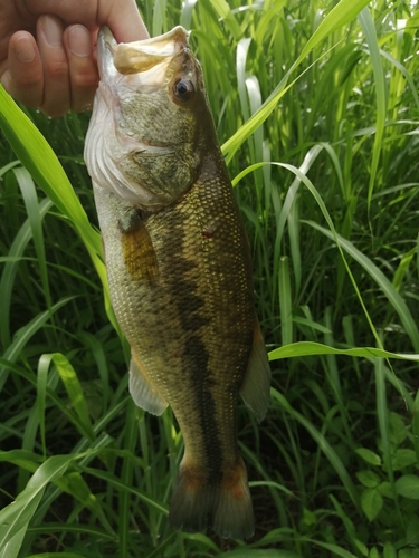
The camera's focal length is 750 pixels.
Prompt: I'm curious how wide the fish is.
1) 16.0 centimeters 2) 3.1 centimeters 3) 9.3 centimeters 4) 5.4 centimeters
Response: 3

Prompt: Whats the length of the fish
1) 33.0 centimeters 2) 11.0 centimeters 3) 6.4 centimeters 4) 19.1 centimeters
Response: 1

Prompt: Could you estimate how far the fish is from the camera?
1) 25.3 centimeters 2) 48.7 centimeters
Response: 2

